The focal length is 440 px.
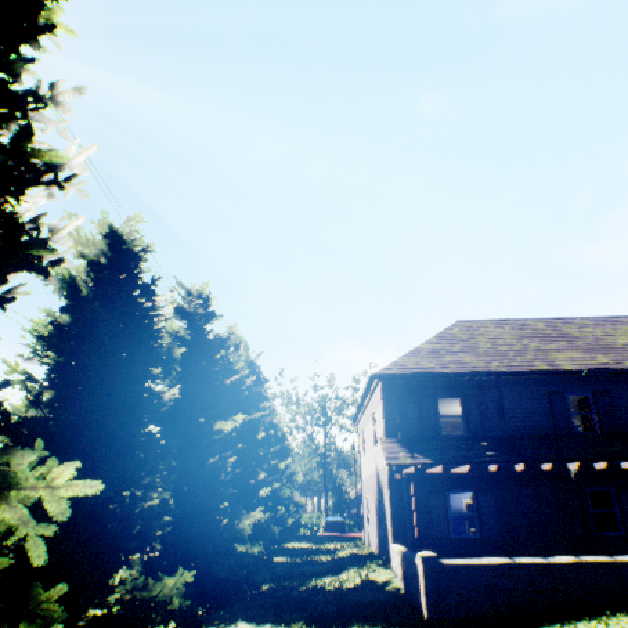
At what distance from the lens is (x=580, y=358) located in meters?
18.2

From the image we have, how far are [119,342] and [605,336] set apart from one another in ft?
69.9

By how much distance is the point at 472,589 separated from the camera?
10.0 meters

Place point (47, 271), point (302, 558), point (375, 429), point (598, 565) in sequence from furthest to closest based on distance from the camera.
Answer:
point (302, 558), point (375, 429), point (598, 565), point (47, 271)

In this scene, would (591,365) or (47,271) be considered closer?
(47,271)

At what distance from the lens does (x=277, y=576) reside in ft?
60.6

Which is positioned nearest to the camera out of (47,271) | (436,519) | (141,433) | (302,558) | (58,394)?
(47,271)

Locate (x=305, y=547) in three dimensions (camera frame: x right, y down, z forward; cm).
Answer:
(-54, 1439, 2601)

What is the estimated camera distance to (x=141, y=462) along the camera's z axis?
689 centimetres

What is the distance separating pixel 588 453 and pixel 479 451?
12.2 ft

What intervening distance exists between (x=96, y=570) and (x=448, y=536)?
1258 cm

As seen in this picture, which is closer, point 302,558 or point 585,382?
point 585,382

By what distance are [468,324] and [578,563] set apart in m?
14.1

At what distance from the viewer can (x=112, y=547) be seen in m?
6.41

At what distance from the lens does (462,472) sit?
12.9 meters

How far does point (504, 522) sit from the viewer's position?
49.8ft

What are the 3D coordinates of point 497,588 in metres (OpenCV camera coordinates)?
(4.37, 6.58, 10.06)

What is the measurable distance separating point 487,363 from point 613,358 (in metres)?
5.17

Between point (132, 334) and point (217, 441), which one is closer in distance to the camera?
point (132, 334)

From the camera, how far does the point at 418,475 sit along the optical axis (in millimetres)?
12922

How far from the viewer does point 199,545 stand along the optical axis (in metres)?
10.9

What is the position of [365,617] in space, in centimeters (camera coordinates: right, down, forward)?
(139, 815, 1119)

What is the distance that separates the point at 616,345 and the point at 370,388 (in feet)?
36.9
